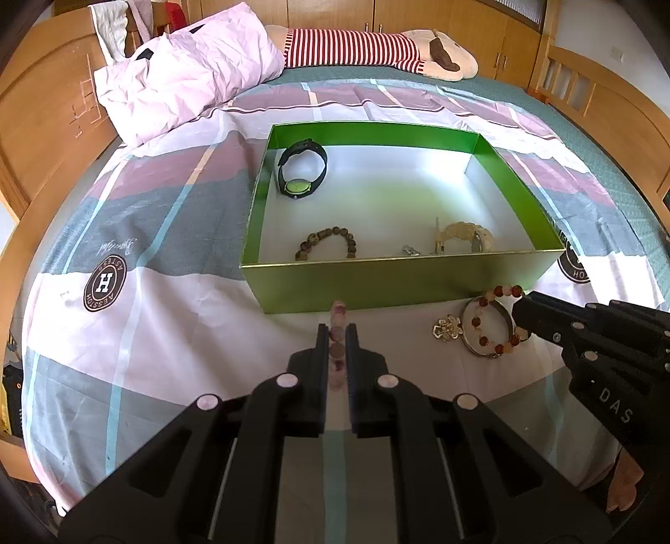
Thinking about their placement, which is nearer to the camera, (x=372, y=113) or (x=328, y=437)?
(x=328, y=437)

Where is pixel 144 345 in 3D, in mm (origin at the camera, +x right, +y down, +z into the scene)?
(-180, 75, 185)

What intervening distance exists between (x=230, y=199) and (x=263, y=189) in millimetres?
96

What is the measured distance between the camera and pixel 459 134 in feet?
0.92

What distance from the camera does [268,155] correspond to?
9.46 inches

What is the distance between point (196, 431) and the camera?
5.2 cm

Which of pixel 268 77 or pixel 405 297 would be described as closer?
pixel 405 297

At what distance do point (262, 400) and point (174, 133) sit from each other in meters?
0.59

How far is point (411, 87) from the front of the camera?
0.58 meters

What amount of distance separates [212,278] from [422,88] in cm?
72.3

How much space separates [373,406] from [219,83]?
68.7 centimetres

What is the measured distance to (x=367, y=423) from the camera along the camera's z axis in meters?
0.07

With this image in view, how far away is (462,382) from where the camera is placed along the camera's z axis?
176 mm

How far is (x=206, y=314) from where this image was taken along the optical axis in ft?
0.68

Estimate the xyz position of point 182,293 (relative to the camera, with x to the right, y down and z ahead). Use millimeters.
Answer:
(-147, 27, 217)

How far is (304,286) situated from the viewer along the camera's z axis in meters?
0.18

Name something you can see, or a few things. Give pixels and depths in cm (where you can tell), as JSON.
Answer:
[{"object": "small clasp", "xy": [411, 250]}, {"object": "black watch", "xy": [302, 168], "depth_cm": 31.7}, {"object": "cream bracelet", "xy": [465, 234]}, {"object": "pink pillow", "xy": [189, 71], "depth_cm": 39.5}, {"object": "green box", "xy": [377, 285], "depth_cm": 18.2}, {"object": "striped plush toy", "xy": [377, 48], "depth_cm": 69.9}]

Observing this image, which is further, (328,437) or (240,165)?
(240,165)
